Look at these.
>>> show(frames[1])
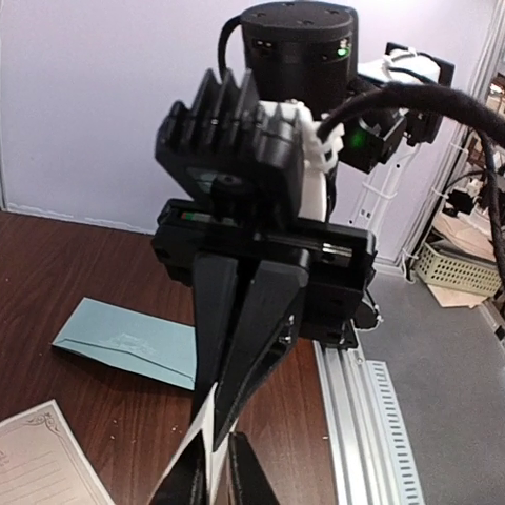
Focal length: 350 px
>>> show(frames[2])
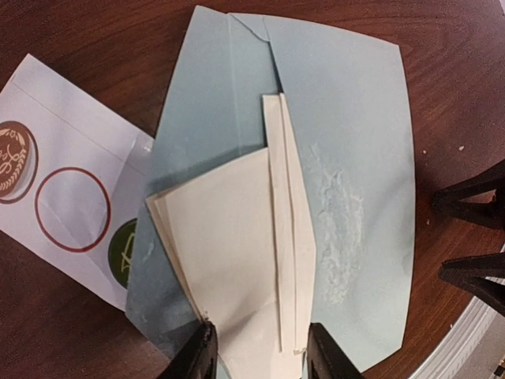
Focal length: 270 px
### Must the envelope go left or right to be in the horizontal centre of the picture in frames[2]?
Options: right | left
left

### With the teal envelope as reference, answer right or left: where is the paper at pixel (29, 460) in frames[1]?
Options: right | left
left

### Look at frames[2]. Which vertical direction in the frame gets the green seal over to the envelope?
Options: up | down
up

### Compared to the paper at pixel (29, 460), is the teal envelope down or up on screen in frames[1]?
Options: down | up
up

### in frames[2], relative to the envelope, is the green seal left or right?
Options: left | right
left

